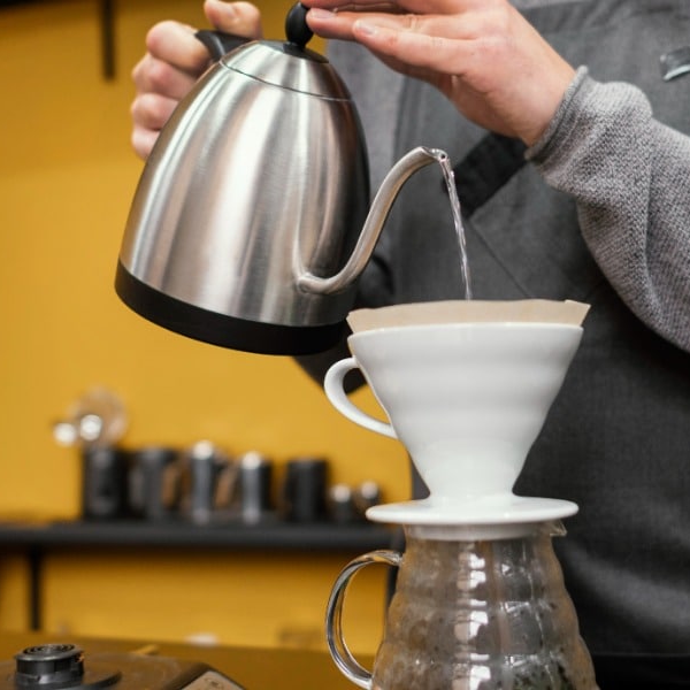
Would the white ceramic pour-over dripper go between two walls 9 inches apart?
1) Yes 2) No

1

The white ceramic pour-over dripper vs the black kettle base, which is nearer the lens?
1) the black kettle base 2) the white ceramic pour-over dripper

2

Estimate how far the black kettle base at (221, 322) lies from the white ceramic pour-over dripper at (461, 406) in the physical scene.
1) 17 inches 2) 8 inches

2

